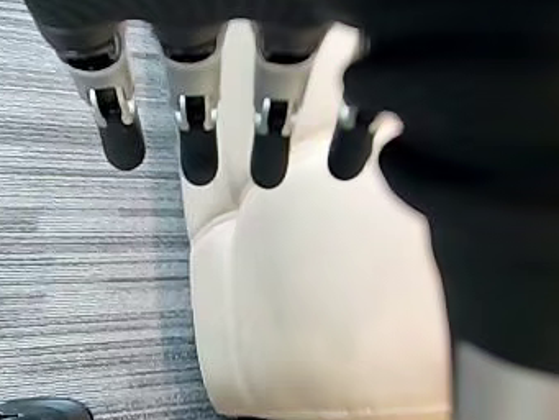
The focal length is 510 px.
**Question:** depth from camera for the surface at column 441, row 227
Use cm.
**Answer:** Approximately 6.5 centimetres.

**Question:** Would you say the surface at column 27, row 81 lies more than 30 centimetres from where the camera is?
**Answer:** Yep.

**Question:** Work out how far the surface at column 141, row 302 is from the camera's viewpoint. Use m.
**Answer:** Approximately 0.643 metres.

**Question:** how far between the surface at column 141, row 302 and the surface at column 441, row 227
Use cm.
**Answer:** Approximately 62.2 centimetres.

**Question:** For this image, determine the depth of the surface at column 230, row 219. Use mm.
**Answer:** Approximately 552 millimetres.

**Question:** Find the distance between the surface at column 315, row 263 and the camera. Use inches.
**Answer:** Approximately 15.0 inches.

